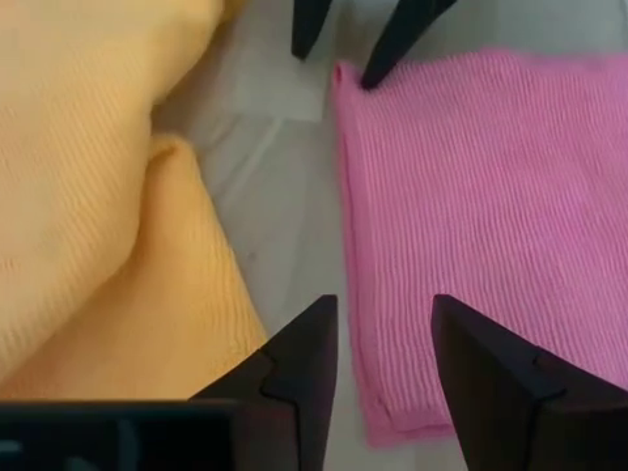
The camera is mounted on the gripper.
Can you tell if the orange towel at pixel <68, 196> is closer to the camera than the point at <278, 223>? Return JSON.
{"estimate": true}
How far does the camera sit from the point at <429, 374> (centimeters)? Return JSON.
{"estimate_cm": 13.2}
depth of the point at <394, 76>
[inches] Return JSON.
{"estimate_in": 7.1}
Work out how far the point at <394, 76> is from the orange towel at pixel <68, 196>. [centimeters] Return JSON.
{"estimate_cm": 13.1}
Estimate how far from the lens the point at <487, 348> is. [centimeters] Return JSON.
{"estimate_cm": 7.3}
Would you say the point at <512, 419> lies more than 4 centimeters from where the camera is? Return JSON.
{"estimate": true}
